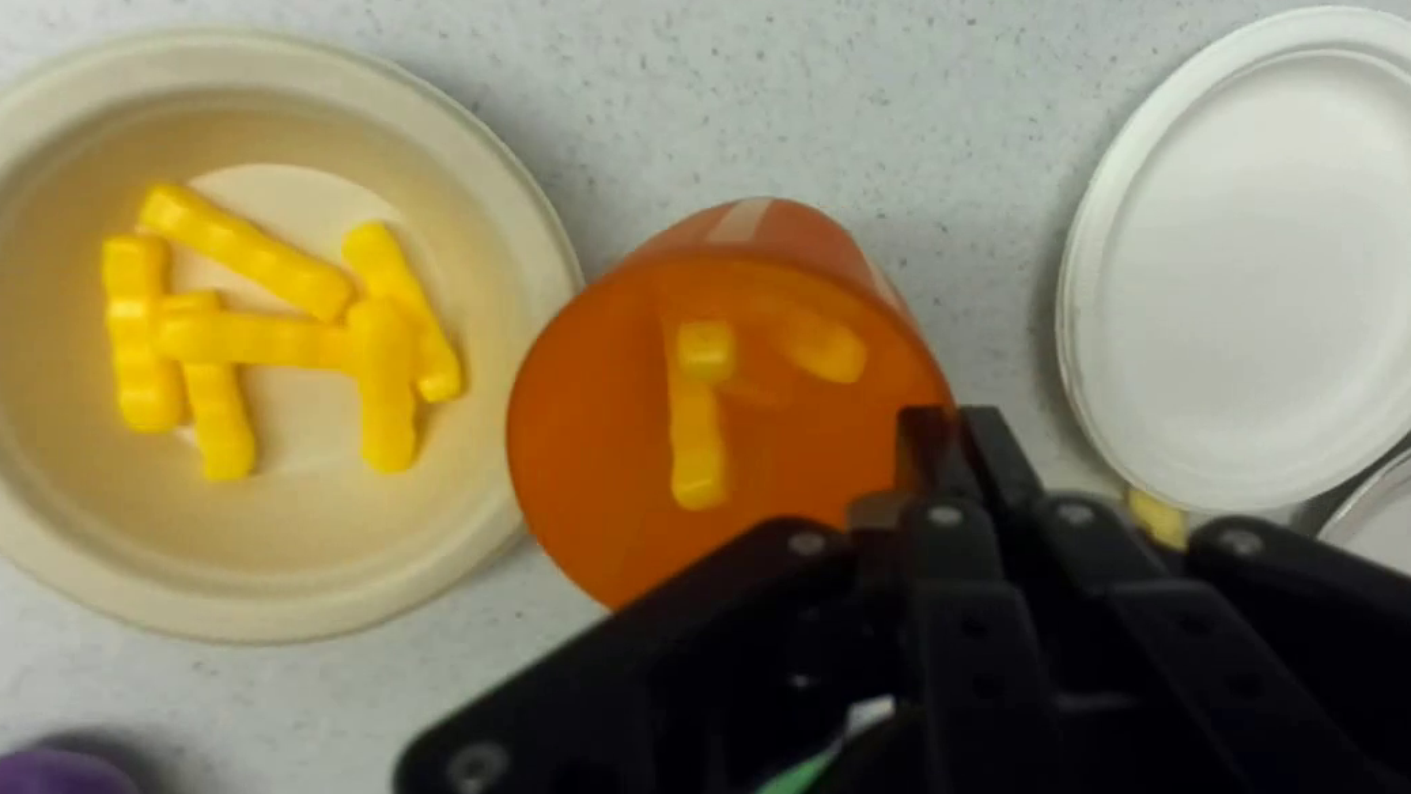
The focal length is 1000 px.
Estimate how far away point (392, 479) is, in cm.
29.2
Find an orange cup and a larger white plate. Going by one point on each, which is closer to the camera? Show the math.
Orange cup: pixel (591, 445), depth ~ 17.8 cm
Larger white plate: pixel (1292, 254), depth ~ 37.0 cm
Depths: 17.8 < 37.0
Closer to the camera: orange cup
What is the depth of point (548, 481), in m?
0.179
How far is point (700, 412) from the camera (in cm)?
17.8
